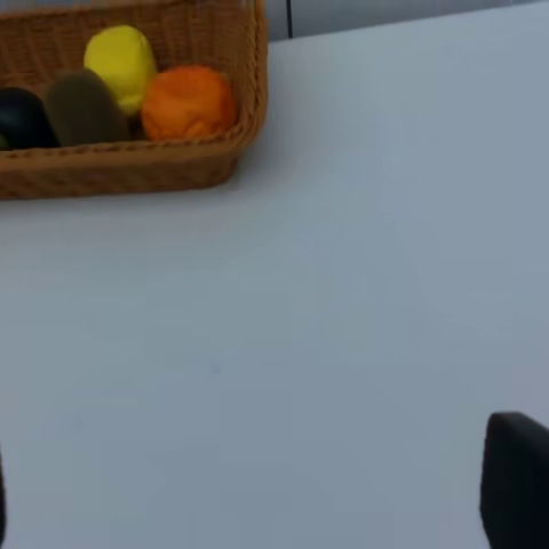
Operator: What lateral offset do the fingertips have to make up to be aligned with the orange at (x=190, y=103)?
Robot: left 22 millimeters
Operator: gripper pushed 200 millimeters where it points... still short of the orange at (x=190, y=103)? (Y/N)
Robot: Y
